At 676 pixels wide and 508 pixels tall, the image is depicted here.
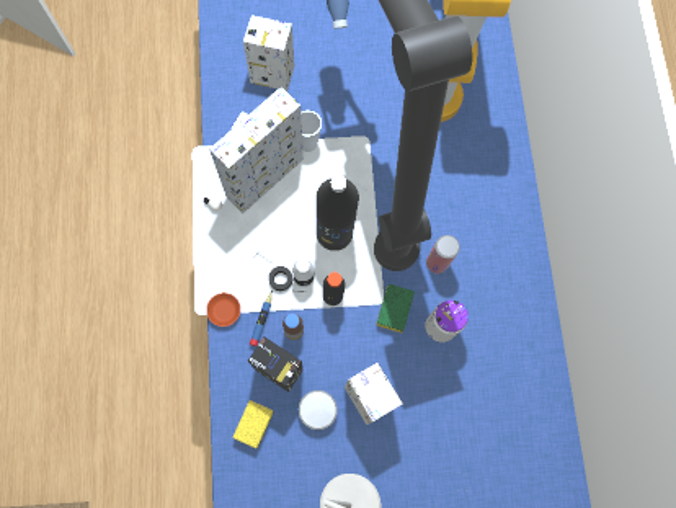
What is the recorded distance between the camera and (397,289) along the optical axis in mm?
1510

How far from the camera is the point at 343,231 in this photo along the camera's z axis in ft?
4.697

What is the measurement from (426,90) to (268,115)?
1.576ft

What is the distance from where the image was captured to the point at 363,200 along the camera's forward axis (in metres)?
1.601

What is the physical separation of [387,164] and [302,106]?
0.261 metres

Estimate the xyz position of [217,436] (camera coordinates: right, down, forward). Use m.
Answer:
(-0.266, 0.405, 1.434)

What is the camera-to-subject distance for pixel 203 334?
2.129 m

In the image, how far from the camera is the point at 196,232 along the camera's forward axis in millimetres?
1565

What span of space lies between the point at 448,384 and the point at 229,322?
20.20 inches

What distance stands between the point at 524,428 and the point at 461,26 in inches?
36.05

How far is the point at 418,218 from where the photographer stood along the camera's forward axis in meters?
1.327

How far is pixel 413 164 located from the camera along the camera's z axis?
1140 millimetres

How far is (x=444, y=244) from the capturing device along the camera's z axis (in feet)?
4.714

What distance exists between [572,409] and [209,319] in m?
0.832

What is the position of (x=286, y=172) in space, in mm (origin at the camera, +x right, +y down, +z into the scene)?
(-125, -198, 1601)

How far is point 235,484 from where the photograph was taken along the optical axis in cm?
140.7

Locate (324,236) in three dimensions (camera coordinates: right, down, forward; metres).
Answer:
(-0.032, -0.040, 1.480)
